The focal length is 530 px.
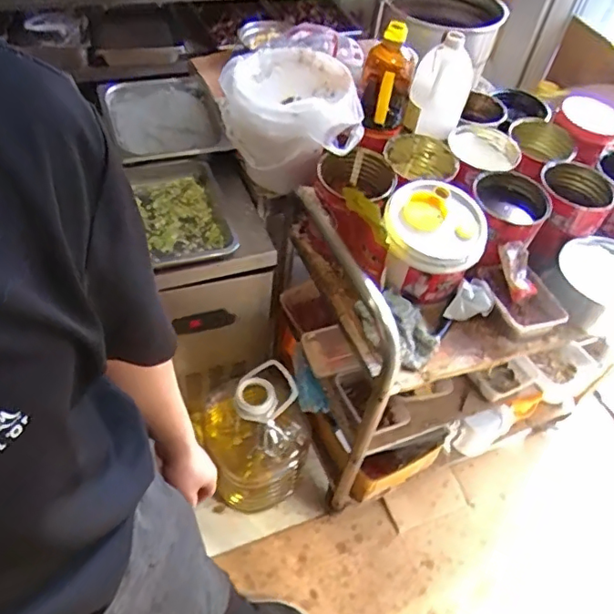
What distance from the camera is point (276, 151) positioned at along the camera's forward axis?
111.3 cm

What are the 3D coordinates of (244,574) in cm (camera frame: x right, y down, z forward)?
(-17.8, 76.1, 151.7)

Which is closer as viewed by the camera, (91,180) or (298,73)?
(91,180)

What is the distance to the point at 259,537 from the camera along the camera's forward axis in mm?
1621

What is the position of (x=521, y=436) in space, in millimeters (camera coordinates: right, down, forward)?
(740, 448, 1837)

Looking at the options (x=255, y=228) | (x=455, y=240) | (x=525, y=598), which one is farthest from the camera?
(x=525, y=598)

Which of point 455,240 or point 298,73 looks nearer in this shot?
point 455,240

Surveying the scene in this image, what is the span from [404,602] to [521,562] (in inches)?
15.49

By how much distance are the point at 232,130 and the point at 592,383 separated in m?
1.349

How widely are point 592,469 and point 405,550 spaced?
2.300ft

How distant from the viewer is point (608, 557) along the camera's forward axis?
1631 millimetres

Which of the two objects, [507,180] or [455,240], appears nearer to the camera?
[455,240]

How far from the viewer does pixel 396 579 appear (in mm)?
1590

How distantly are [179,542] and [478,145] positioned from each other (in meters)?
1.076

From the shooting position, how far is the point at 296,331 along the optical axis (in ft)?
4.652

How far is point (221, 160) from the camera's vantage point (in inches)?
49.79

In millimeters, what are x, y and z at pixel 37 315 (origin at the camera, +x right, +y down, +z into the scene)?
(-132, 4, 262)

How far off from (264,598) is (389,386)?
86.0 centimetres

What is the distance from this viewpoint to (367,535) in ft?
5.367

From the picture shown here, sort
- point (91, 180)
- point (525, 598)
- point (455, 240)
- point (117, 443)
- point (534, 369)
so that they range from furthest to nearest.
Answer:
point (525, 598) → point (534, 369) → point (455, 240) → point (117, 443) → point (91, 180)

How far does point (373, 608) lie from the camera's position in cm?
150.2

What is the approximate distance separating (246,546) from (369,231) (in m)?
1.063

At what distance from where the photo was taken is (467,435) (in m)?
1.555
